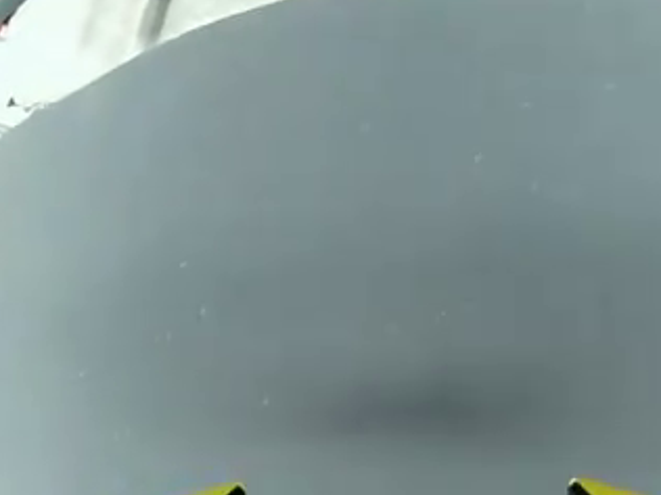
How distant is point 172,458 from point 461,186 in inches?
9.91

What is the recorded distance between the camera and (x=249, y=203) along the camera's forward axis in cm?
27.3

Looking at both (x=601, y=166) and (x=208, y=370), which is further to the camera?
(x=208, y=370)

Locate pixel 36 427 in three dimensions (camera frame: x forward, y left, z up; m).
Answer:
(0.332, 0.292, -0.152)

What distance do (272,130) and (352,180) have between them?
68mm

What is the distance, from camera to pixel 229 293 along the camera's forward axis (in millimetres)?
267

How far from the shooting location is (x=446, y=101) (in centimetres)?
23.9

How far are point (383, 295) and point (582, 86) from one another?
0.167 meters

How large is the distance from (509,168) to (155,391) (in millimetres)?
263

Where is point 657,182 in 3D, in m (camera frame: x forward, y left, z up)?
(0.188, -0.170, 0.043)

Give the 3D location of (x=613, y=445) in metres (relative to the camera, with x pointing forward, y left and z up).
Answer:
(0.172, -0.141, -0.097)

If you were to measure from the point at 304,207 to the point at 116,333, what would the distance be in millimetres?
173

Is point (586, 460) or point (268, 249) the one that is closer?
point (586, 460)

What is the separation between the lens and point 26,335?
1.158 ft

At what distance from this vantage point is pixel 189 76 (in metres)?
0.320

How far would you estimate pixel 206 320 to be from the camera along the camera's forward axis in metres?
0.270

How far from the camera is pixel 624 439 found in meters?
0.170

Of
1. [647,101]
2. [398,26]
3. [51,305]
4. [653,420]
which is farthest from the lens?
[51,305]

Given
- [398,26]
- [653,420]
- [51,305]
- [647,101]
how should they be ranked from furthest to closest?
1. [51,305]
2. [398,26]
3. [647,101]
4. [653,420]

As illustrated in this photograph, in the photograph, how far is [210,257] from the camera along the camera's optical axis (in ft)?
0.908

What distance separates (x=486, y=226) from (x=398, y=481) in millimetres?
144

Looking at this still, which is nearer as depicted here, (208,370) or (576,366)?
(576,366)

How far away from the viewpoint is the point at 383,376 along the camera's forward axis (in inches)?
8.77
